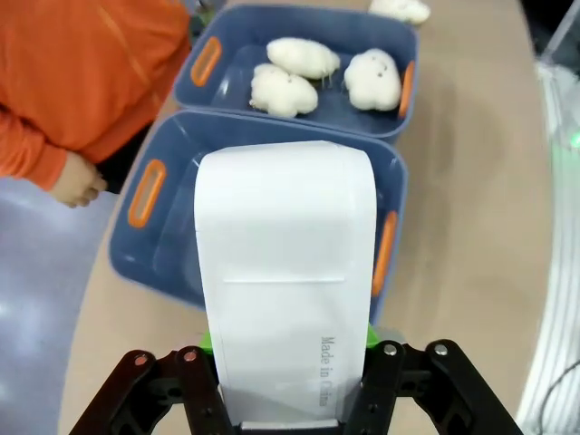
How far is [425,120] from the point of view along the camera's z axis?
1.349 feet

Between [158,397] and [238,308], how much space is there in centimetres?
4.6

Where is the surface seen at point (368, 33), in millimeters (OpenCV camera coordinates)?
(109, -261, 394)

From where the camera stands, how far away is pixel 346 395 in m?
0.10

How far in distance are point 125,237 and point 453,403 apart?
34.8 cm

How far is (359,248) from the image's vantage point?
9.0 cm

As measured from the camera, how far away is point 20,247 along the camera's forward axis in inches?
59.71

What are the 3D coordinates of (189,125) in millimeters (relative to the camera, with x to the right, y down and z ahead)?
(-120, -116, 372)

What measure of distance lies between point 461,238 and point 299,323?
334 mm

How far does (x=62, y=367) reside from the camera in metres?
1.28

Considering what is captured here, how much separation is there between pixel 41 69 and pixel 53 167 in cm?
15.8

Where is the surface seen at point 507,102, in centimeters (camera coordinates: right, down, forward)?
(33.5, -18.4, 40.6)

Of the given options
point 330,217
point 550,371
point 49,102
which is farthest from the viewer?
point 550,371

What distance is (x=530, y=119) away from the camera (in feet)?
1.29

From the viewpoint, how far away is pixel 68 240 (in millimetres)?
1467

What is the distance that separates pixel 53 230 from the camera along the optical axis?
1.50m

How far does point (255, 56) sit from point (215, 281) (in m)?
0.47

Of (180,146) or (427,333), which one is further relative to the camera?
(180,146)

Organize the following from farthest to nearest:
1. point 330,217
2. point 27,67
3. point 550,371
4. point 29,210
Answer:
point 29,210 → point 550,371 → point 27,67 → point 330,217

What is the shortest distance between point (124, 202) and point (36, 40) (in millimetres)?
290

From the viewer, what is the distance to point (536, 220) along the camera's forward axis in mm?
351

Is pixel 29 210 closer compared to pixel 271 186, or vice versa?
pixel 271 186

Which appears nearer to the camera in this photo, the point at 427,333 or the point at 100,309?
the point at 427,333
